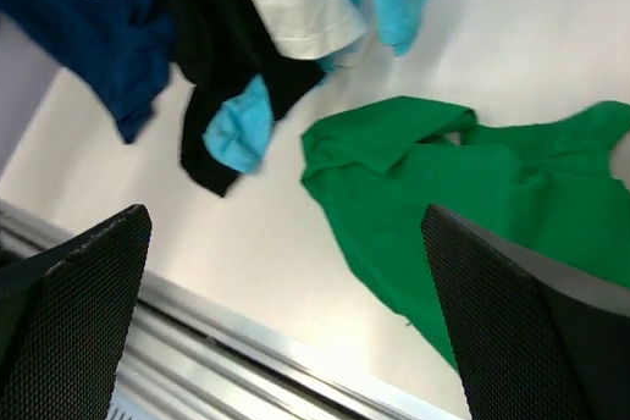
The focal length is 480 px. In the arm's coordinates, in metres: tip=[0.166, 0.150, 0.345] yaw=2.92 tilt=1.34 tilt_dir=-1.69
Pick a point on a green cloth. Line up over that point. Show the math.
Green cloth: at (537, 186)
Spot straight below the gripper: (445, 325)
Gap right in the image ≈ 0.092 m
Gap up in the image ≈ 0.082 m
Image right, in the arm's axes = (cos(yaw), sin(yaw)) = (cos(2.92), sin(2.92)) = (-0.976, 0.220)
Image up, in the arm's axes = (-sin(yaw), cos(yaw)) = (-0.220, -0.976)
Move = gap right * image right + gap up * image up = 0.092 * (-0.976, 0.220) + 0.082 * (-0.220, -0.976) = (-0.108, -0.060) m
Goal = tip + move = (0.166, 0.150) + (-0.108, -0.060) = (0.058, 0.090) m
Distance to move = sqrt((-0.108)^2 + (-0.060)^2) = 0.124 m
Lined up already (within 0.02 m)? 0.124 >= 0.02, so no
